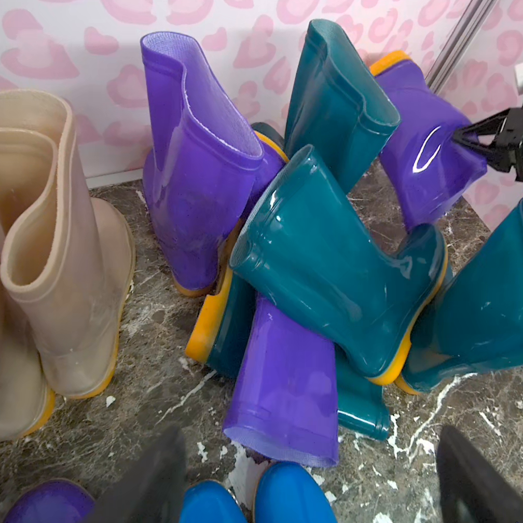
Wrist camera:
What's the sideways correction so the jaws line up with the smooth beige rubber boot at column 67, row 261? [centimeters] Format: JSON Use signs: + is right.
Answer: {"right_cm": -13.9}
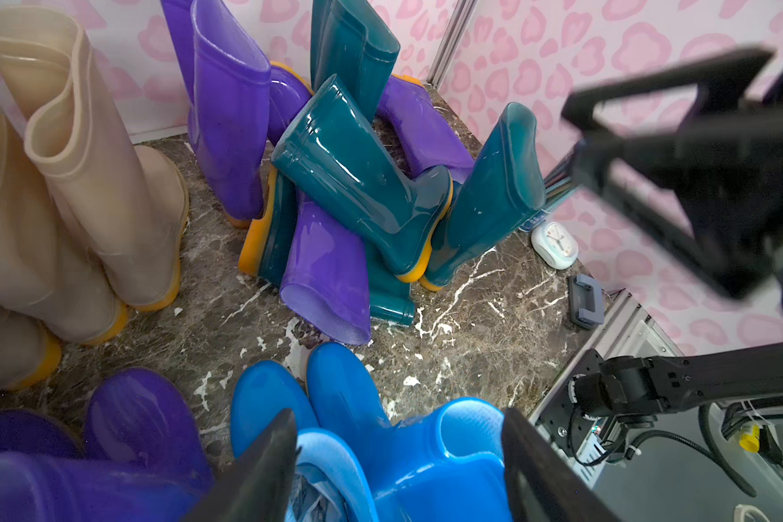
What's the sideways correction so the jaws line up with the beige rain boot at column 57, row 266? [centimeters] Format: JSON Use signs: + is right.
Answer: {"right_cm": -28.9}
